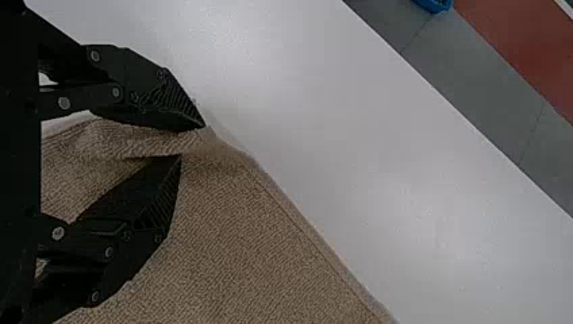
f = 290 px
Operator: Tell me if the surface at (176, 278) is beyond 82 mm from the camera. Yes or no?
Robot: Yes.
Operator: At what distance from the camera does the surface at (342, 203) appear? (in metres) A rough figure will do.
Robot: 0.21 m.
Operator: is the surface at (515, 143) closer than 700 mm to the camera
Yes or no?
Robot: No.
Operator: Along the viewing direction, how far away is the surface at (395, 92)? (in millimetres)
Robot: 240 mm.
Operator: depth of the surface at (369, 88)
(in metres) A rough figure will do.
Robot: 0.23 m.
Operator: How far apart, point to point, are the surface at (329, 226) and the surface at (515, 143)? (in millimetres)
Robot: 1621 mm.
